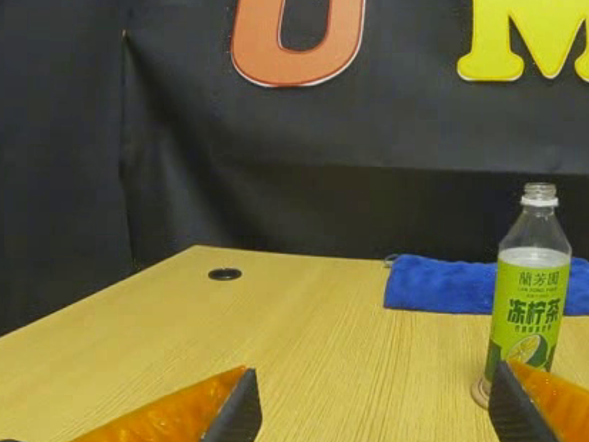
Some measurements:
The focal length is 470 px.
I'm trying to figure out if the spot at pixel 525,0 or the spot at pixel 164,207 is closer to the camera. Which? It's the spot at pixel 525,0.
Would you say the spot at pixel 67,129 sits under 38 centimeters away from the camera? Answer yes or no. No.
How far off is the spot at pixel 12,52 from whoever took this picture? Somewhere near 63.3 centimeters.
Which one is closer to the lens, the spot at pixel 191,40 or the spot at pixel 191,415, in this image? The spot at pixel 191,415 is closer.
